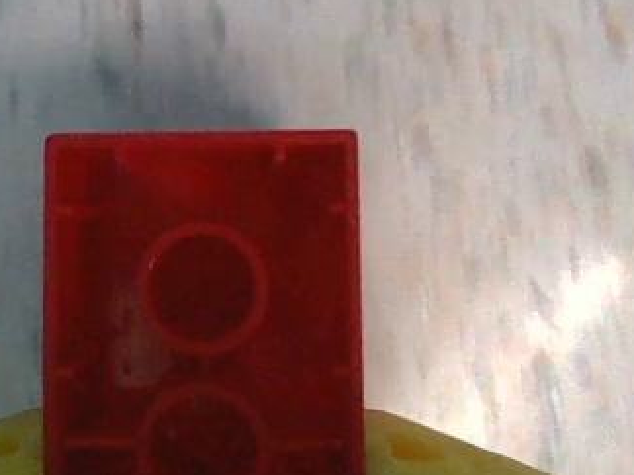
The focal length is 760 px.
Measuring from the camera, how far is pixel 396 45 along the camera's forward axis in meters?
0.104

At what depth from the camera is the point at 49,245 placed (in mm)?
73

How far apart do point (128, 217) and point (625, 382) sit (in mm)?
79

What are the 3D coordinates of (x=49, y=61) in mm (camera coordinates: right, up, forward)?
(-35, 23, 95)

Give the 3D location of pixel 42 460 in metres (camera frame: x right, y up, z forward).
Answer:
(-0.028, -0.023, 0.075)

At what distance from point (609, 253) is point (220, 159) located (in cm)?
6.4

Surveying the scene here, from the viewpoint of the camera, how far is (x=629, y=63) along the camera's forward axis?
0.111m

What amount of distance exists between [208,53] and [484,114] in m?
0.039

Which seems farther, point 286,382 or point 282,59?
point 282,59

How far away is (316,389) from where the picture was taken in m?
0.080

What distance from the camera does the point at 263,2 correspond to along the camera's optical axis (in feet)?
0.325

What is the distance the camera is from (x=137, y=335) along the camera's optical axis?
7.8 cm

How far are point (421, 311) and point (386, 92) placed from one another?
1.22 inches

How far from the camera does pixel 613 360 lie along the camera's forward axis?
118 mm

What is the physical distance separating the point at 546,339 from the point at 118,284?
6.5 cm

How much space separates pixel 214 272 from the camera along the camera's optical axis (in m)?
0.078

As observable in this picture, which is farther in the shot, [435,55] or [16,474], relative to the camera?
[435,55]

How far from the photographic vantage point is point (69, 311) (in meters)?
0.075

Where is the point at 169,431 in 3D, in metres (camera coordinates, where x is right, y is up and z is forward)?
(-0.015, -0.020, 0.077)

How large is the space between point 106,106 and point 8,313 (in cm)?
3.1

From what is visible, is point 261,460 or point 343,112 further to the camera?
point 343,112
